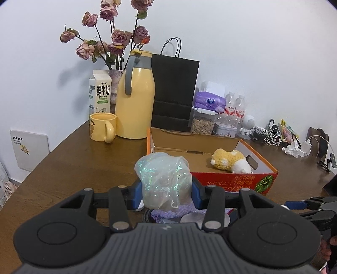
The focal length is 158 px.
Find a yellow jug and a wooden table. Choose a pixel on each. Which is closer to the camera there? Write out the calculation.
Yellow jug: pixel (135, 99), depth ≈ 49.7 cm
Wooden table: pixel (63, 169), depth ≈ 32.5 cm
Depths: 32.5 < 49.7
Closer to the camera: wooden table
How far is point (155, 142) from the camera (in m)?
0.50
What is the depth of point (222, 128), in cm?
69.6
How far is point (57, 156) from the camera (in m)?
0.36
